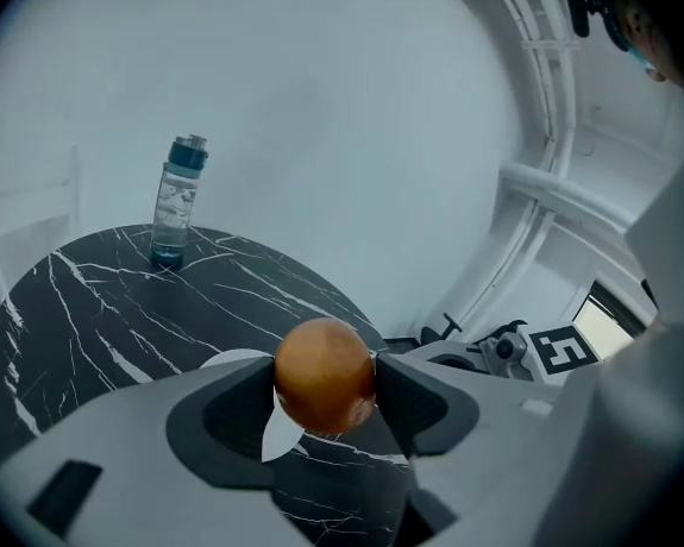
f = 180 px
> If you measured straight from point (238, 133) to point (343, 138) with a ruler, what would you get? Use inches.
15.6
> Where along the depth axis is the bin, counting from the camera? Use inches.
no bin visible
